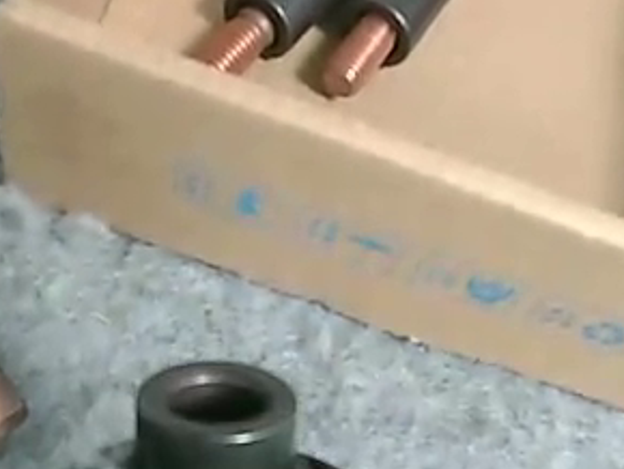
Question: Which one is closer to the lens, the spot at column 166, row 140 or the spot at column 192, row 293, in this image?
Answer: The spot at column 166, row 140

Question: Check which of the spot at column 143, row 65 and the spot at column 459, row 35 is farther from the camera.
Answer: The spot at column 459, row 35

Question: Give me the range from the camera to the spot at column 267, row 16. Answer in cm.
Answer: 20.9 centimeters

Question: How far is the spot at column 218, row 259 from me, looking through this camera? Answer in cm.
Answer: 18.7 centimeters

